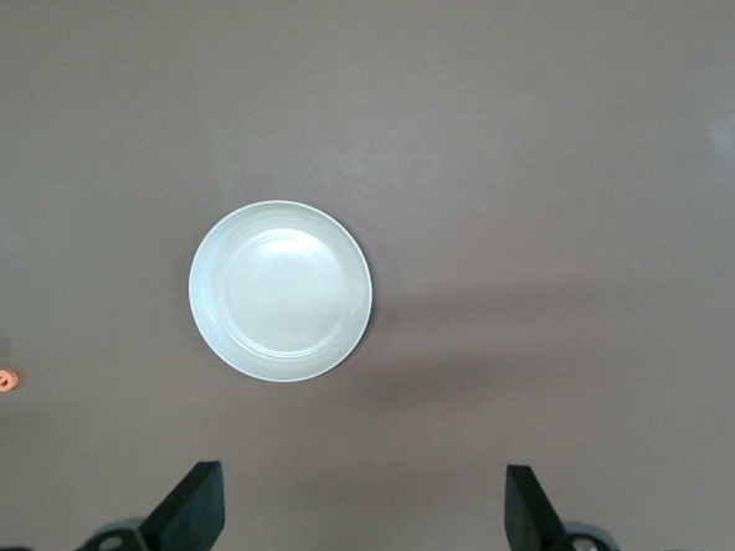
The beige plate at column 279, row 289 is located 40.0 cm from the end effector's fingertips.
